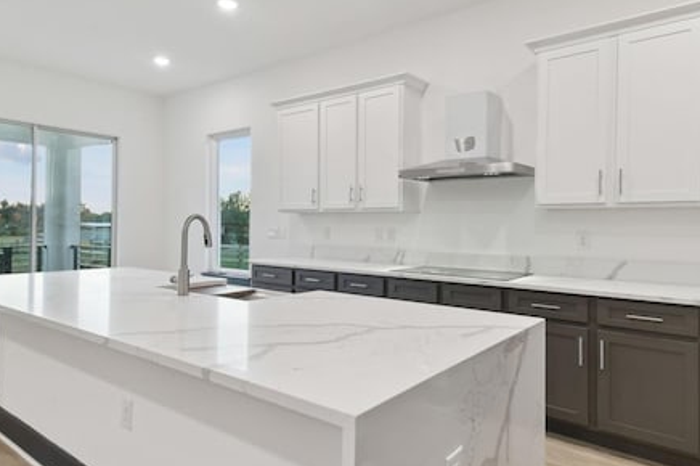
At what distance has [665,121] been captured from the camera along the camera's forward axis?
2671 mm

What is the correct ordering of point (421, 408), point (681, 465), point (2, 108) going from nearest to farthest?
point (421, 408)
point (681, 465)
point (2, 108)

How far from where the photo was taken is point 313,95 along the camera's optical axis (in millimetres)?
4599

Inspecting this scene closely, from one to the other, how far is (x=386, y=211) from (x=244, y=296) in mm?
1806

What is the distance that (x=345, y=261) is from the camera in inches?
187

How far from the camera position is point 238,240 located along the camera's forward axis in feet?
20.3

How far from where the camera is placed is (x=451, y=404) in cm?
121

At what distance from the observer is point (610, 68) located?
113 inches

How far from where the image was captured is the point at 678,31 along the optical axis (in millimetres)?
2624

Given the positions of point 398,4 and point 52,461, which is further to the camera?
point 398,4

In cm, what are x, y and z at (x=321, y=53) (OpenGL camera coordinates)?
(-26, 179, -509)

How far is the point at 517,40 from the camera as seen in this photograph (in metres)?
3.63

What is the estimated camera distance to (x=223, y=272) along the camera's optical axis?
614 centimetres

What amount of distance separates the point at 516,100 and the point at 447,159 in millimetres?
699

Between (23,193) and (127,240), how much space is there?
1.21 meters

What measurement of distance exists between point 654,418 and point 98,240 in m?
6.31

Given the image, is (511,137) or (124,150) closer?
(511,137)

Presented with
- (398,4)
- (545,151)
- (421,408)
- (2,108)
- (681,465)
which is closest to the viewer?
(421,408)

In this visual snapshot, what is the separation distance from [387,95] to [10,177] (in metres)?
4.38

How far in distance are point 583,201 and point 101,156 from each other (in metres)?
5.85

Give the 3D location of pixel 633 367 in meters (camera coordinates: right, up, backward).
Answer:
(1.54, -0.73, -2.51)

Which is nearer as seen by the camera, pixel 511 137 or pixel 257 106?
pixel 511 137

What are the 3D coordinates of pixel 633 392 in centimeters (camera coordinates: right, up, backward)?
(154, -87, -251)
